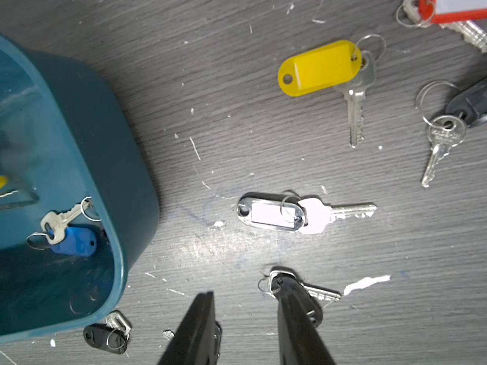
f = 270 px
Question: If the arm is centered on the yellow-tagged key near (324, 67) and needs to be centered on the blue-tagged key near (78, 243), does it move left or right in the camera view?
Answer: Left.

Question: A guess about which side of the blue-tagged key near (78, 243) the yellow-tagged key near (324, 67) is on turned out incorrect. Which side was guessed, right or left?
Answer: Left.

